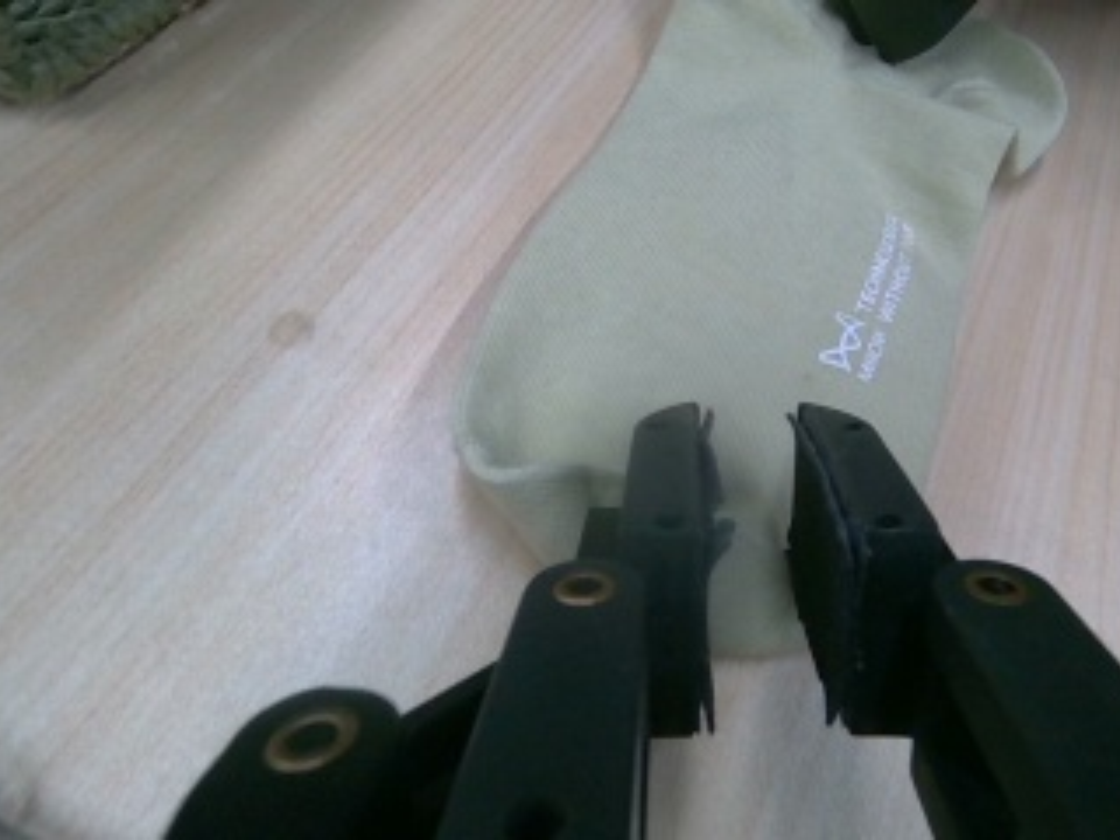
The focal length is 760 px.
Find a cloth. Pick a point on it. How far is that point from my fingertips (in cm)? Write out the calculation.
Where the fingertips would meet: at (741, 470), depth ≈ 11.4 cm
Cloth: at (740, 271), depth ≈ 13.8 cm
Ahead = object depth - fingertip depth = 13.8 - 11.4 = 2.4 cm
Right of the fingertips ≈ 0.2 cm
Down from the fingertips ≈ -3.4 cm
Straight-line distance = √(ahead² + right² + down²) = √(2.4² + 0.2² + (-3.4)²) = 4.2 cm
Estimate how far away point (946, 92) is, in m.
0.178
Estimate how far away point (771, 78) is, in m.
0.160
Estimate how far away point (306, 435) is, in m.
0.106
